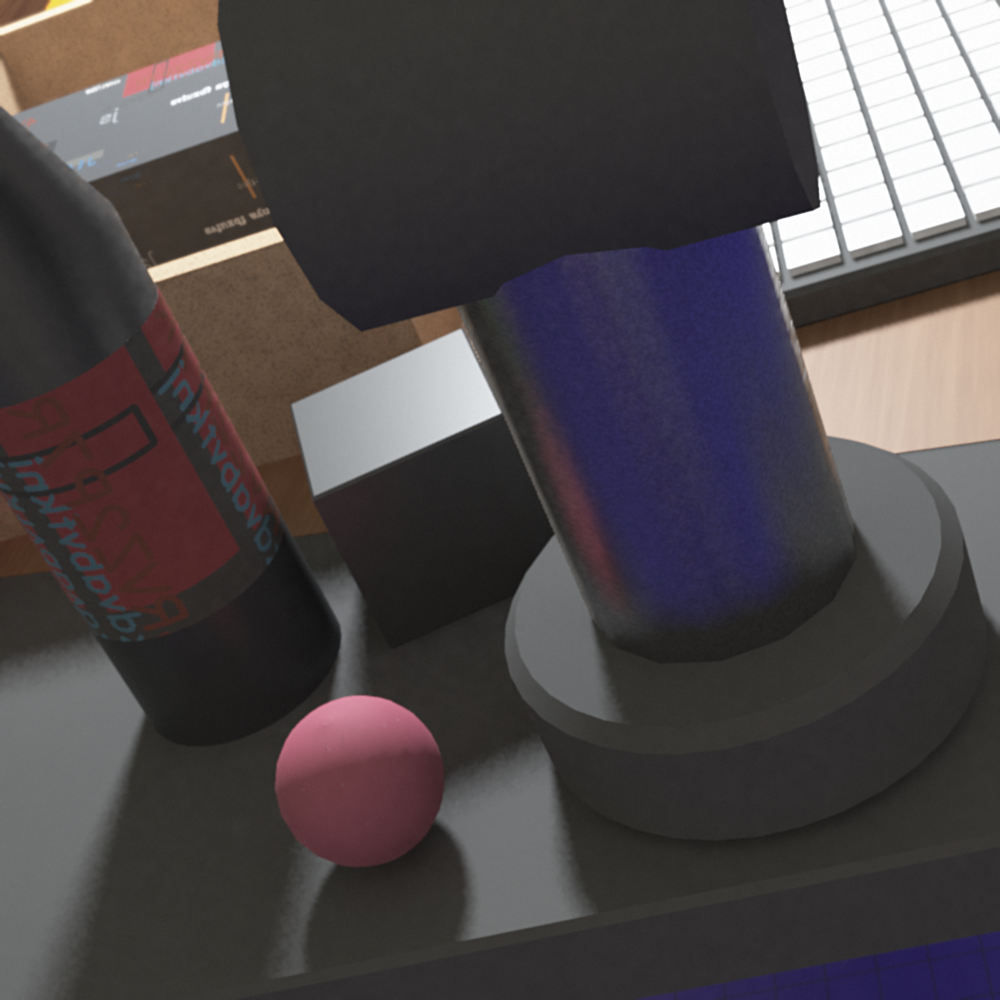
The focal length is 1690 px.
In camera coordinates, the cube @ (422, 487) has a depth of 0.442 metres.
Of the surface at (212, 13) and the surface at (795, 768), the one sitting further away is the surface at (212, 13).
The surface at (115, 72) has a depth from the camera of 0.882 metres.
